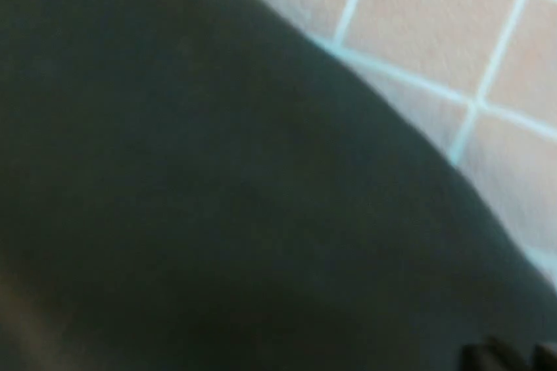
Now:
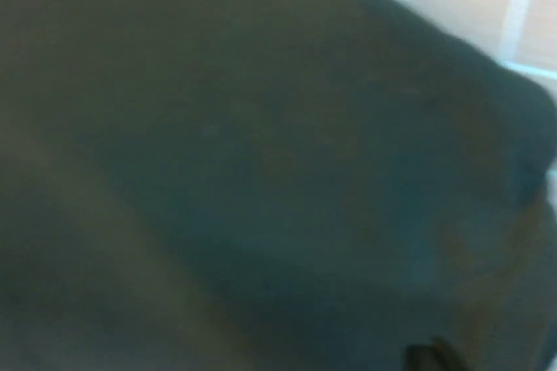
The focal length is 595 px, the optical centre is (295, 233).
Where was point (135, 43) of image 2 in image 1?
[104, 163]
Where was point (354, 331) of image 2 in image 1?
out of view
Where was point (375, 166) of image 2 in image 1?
[387, 361]
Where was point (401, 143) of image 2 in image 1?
[423, 338]
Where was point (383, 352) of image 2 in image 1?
out of view
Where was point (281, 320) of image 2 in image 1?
out of view
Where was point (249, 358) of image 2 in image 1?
out of view
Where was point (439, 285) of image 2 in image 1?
out of view
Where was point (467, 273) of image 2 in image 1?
out of view
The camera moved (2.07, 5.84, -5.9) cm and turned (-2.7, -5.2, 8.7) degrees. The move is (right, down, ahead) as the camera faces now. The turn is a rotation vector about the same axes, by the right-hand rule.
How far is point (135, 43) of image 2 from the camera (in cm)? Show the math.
Match in image 1: (104, 163)
Lens distortion: small
Corrected for the turn = (104, 163) rotated by (2.7, 5.2, -8.7) degrees = (151, 162)
Disparity in y = 162 - 43 = 119 px
Pixels from centre = 162 - 233 = -71 px
Depth = (focal length × move down - pixels from centre × move ahead) / disparity = (595 × 5.84 - (-71) × (-5.9)) / 119 = (3474.8 - 418.9) / 119 = 3055.9 / 119 = 25.7 cm
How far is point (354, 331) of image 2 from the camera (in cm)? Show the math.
Match in image 1: out of view, so can't triangulate
Estimated depth ≈ 26.8 cm
